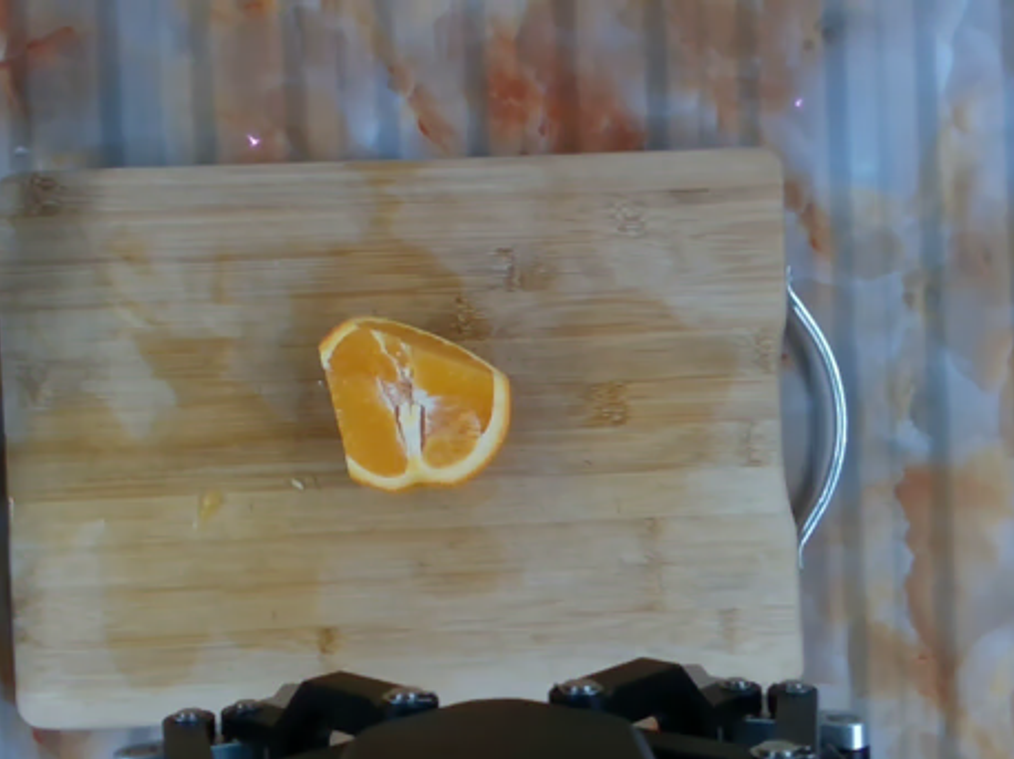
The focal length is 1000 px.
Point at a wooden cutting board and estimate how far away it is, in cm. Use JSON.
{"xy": [224, 574], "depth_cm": 42.1}
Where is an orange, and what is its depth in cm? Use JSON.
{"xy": [417, 390], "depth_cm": 38.6}
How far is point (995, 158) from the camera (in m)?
0.444
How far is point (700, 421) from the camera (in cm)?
42.6
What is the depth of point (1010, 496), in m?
0.447
